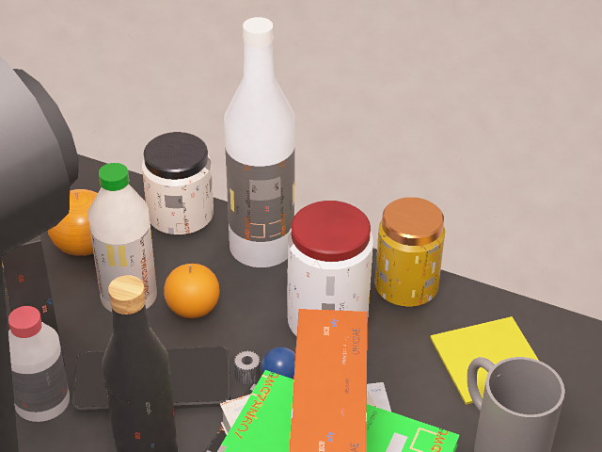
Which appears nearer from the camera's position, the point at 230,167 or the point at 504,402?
the point at 504,402

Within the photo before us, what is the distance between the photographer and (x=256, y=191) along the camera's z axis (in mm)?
1277

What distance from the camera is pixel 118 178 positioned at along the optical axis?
1193 mm

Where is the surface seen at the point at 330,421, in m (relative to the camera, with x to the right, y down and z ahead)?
(0.025, 0.162, 0.979)

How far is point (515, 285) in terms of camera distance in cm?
235.7

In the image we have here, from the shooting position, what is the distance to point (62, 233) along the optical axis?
1.320m

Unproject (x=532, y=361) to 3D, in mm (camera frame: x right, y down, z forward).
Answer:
(220, 128, 1117)

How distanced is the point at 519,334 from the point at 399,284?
0.462 ft

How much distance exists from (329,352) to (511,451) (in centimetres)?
21.0

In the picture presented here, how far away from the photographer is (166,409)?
108.6cm

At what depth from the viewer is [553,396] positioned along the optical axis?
1.118 metres

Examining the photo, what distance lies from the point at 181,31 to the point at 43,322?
1.942 metres

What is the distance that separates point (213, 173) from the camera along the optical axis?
2.609 meters

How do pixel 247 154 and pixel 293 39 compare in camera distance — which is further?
pixel 293 39

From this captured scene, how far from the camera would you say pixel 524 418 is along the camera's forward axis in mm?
1068

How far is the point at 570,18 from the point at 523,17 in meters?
0.124

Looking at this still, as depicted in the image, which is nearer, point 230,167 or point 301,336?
point 301,336

